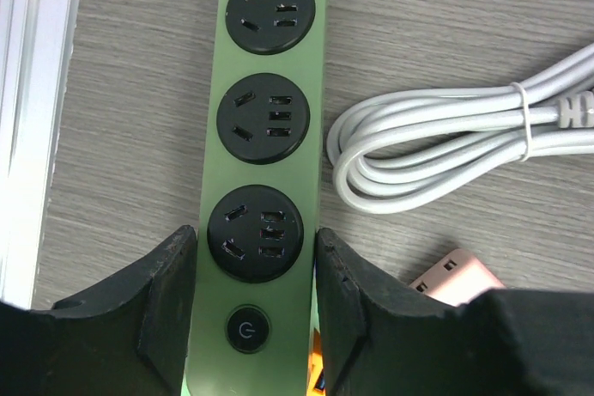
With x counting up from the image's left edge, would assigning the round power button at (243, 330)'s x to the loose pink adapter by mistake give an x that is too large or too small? too small
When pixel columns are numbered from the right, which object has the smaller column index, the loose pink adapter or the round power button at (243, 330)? the loose pink adapter
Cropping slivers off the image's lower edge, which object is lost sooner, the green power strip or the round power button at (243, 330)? the round power button
